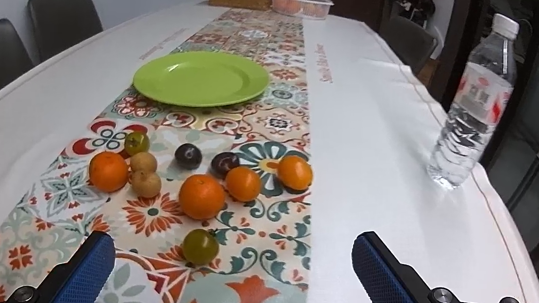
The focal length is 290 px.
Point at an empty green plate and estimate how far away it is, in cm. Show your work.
Position in the image: (201, 78)
Endpoints: (132, 81), (269, 76)
Size in pixels = √((269 - 132)² + (81 - 76)²) = 137 px
Actual size ≈ 21.9 cm
Distance = focal length · actual size / size in pixels = 290 · 21.9 / 137 = 46.4 cm
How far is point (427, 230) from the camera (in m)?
0.24
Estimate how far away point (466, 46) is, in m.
1.41
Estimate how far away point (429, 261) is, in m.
0.21
